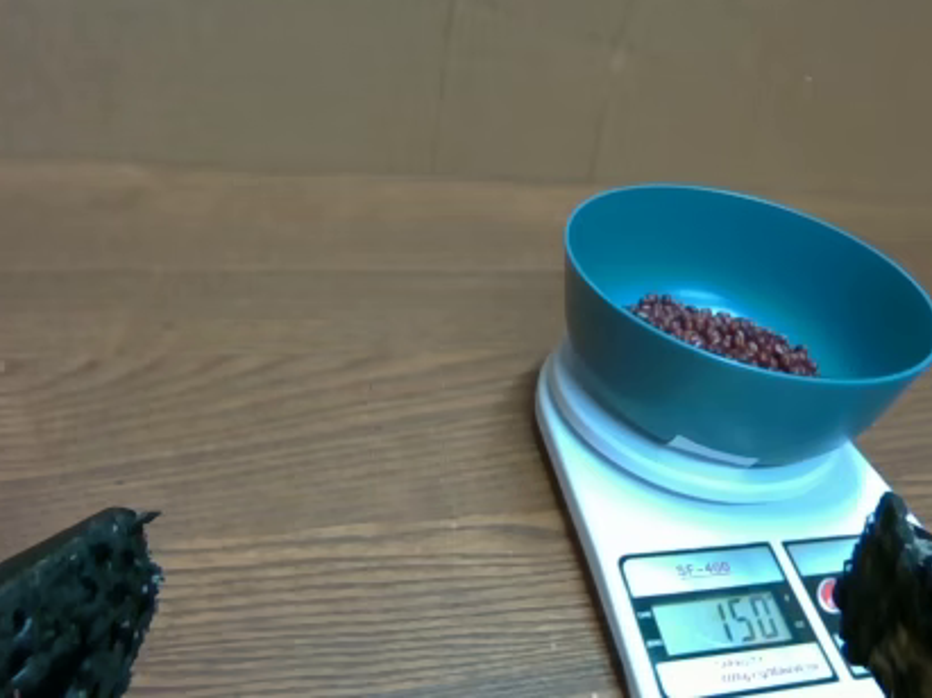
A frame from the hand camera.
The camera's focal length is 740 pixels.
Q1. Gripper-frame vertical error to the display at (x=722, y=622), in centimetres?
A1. Shift 15.5 cm down.

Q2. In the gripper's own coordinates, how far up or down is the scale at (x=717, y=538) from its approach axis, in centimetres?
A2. It's 14.8 cm down.

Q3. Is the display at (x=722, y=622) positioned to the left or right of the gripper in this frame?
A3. Confirmed: right.

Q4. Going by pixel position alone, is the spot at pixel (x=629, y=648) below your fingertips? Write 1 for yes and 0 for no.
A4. 1.

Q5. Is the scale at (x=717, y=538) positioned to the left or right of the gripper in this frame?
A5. Confirmed: right.

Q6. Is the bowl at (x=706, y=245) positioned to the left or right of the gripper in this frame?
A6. Confirmed: right.

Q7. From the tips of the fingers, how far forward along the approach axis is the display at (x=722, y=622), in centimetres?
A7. 11.8 cm.

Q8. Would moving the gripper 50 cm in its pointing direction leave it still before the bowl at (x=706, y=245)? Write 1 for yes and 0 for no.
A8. 0

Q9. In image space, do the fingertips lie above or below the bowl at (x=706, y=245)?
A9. In the picture, the fingertips are below the bowl at (x=706, y=245).

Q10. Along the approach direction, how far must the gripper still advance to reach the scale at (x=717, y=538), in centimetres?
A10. 15.3 cm ahead.

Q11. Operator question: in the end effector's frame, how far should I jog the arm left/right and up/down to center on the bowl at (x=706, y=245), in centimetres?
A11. You'd move 10.6 cm right and 8.4 cm down.

